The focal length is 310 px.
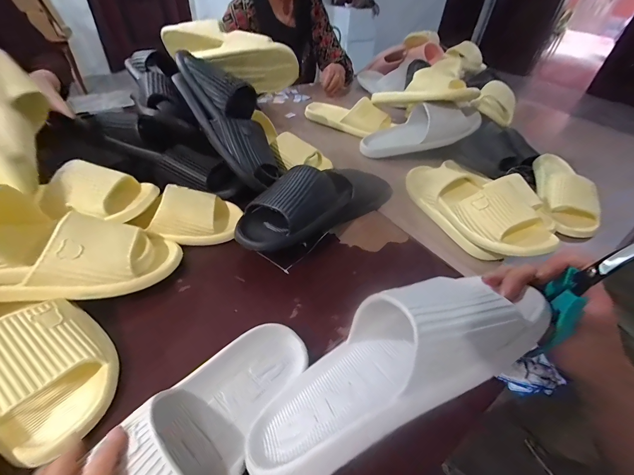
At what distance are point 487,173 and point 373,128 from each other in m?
0.29

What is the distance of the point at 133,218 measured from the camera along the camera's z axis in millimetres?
425

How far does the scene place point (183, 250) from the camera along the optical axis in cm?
44.7

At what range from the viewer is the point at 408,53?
105.6 centimetres

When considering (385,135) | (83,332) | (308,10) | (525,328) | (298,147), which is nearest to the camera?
(525,328)

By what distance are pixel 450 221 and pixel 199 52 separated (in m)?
0.55

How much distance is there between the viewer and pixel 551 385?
1.042ft

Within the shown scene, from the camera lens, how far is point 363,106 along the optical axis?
0.77 meters

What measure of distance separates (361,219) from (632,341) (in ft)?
2.23

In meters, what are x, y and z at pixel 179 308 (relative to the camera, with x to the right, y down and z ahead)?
(-0.173, 0.089, 0.387)

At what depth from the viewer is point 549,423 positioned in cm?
91.7

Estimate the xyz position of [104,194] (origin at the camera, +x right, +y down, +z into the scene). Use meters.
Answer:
(-0.297, -0.060, 0.429)

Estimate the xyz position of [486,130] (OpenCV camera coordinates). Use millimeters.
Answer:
(386, -245, 703)

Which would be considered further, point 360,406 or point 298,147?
point 298,147

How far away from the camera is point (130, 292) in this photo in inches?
14.86

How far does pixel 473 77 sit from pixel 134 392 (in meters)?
1.17

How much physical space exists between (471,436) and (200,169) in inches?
45.01

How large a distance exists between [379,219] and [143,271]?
14.92 inches

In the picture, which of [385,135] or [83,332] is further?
[385,135]

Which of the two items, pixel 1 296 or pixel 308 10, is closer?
pixel 1 296

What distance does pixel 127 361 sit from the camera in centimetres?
33.1

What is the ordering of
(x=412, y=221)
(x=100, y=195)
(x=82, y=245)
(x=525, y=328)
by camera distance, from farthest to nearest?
(x=412, y=221)
(x=100, y=195)
(x=82, y=245)
(x=525, y=328)

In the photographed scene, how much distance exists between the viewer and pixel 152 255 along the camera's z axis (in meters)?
0.41
